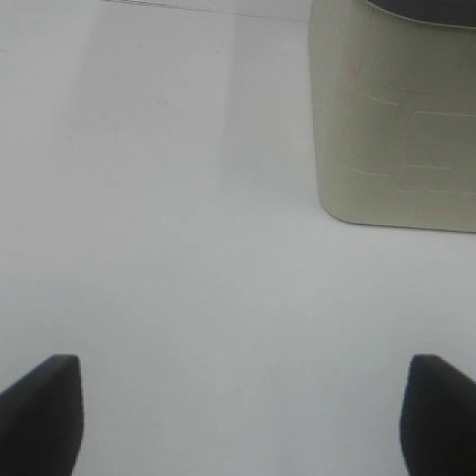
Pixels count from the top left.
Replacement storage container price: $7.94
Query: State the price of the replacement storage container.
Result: $7.94
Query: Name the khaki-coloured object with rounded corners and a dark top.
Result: A bin or container
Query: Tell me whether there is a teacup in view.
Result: No, there is no teacup in view.
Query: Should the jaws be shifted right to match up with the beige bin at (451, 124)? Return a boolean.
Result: True
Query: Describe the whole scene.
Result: A mostly empty, pale white surface fills the view, with a beige-green bin partly visible at the upper right. Two dark gripper fingers show at the bottom left and bottom right corners.
